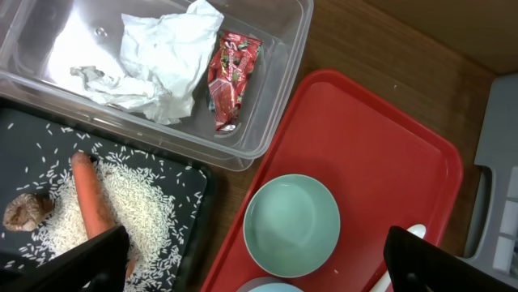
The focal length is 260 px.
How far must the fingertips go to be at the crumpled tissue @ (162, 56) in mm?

272mm

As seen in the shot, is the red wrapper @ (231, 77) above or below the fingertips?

Above

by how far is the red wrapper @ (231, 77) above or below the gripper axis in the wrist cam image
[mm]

Up by 6mm

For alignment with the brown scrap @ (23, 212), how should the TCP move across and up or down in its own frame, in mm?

Left by 239mm, then down by 104mm

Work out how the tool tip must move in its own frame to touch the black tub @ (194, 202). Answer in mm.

Left by 80mm, then down by 134mm, then forward by 193mm

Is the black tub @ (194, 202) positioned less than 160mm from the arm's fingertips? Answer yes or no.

No

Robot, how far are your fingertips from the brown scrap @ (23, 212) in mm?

295mm

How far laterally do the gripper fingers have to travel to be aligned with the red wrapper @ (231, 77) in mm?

Left by 34mm

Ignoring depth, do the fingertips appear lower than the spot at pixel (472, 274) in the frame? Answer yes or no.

No

